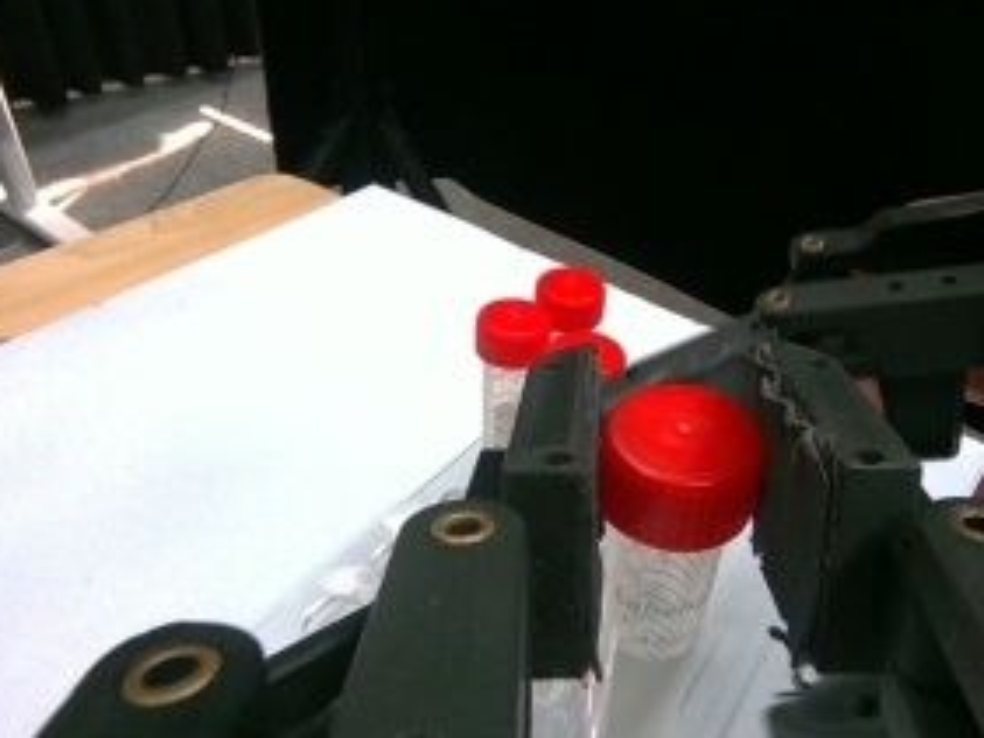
The width across the red screw cap located at <565, 288> works out to 1.9 centimeters.
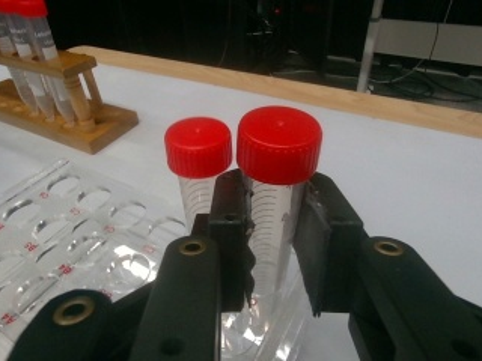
The width across the red cap located at <277, 131> works out to 1.6 centimeters.
